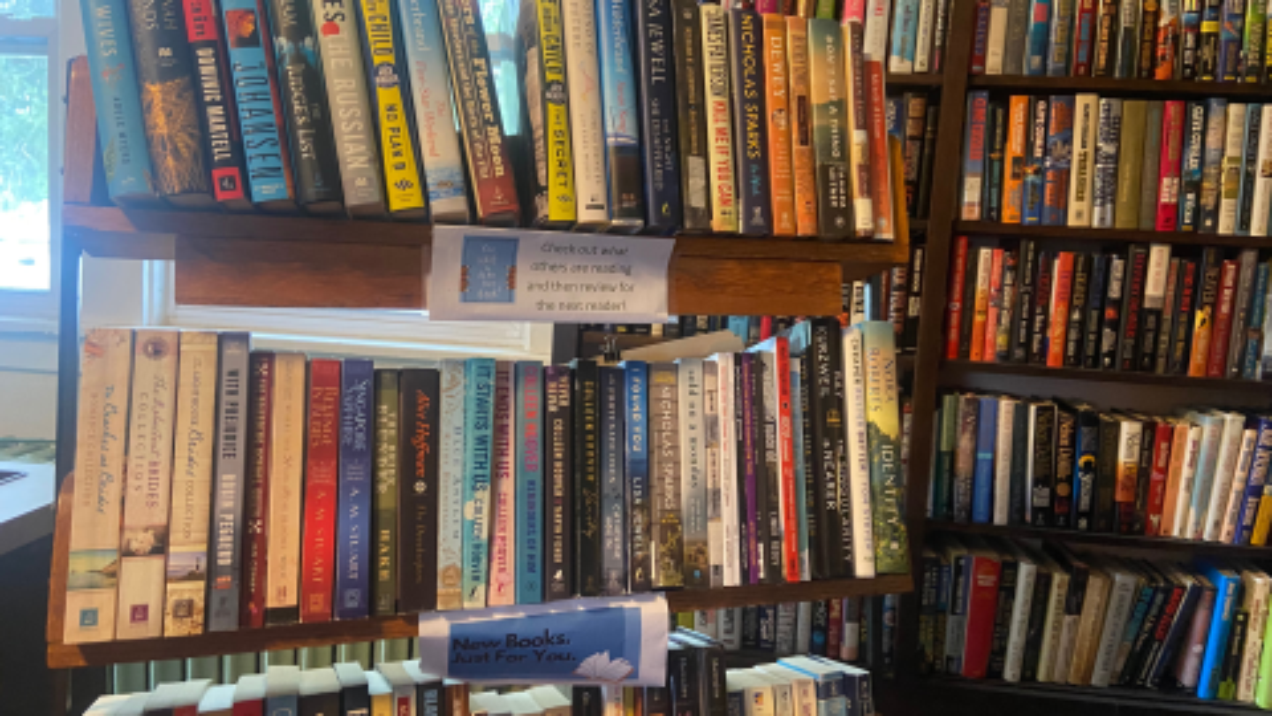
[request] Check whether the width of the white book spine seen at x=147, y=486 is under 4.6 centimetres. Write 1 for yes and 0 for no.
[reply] 1
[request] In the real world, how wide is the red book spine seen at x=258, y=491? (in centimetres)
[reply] roughly 1.5 centimetres
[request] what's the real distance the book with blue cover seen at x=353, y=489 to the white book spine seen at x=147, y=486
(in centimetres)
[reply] roughly 13.7 centimetres
